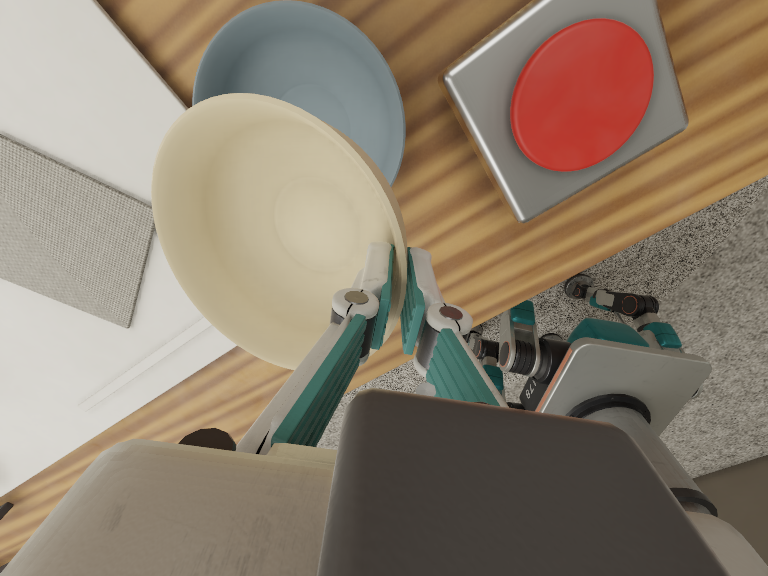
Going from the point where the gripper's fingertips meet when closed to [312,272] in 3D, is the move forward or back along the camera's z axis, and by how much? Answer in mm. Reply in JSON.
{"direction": "forward", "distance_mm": 53}

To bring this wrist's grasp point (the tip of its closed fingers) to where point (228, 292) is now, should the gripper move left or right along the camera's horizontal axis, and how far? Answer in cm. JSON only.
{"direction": "left", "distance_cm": 10.2}

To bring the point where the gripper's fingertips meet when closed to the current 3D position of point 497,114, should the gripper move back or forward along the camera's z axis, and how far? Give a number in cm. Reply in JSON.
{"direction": "forward", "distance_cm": 10.9}

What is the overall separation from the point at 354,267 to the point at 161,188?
10.7 cm

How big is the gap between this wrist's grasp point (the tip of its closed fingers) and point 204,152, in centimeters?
11.6

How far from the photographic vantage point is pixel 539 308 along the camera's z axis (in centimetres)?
131.9

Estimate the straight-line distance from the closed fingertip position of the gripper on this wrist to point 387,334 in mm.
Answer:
27

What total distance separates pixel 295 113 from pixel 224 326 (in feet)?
0.433

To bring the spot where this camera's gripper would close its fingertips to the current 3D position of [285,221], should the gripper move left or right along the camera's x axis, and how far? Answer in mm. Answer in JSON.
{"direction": "left", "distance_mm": 67}

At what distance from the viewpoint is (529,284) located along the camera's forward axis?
432 millimetres

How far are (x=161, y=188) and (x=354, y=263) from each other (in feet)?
0.348

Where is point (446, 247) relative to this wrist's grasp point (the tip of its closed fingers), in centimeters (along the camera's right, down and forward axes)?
(6.7, -4.3, 23.8)

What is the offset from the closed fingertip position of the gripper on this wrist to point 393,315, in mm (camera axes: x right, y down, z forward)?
(-2, 17, -12)

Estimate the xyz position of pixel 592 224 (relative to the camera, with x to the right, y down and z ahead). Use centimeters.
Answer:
(23.3, -7.1, 39.4)

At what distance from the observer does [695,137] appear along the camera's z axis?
34.9 centimetres

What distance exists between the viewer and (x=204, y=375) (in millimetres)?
515

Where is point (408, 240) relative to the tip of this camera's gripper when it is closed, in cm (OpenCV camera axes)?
(2.2, -5.1, 23.5)

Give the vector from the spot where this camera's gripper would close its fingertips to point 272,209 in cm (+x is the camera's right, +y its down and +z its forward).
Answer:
(-7.4, -4.4, 4.2)

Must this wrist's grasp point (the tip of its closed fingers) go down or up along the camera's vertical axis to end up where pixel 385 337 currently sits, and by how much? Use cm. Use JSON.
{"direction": "down", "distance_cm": 2.8}

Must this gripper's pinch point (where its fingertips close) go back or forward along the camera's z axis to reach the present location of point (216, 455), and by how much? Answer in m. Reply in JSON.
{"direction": "back", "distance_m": 0.123}
